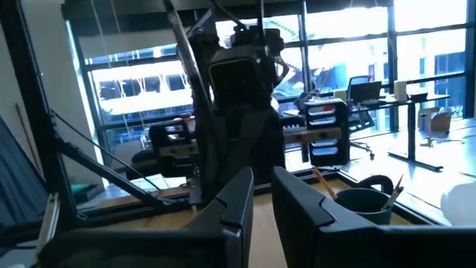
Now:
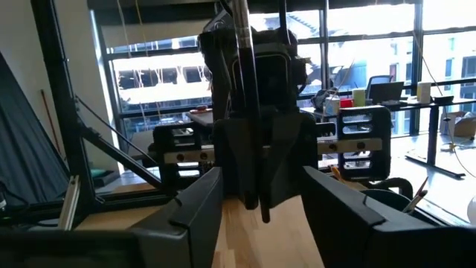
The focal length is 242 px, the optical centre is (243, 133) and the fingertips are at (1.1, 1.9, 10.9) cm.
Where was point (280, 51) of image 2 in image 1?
[248, 56]
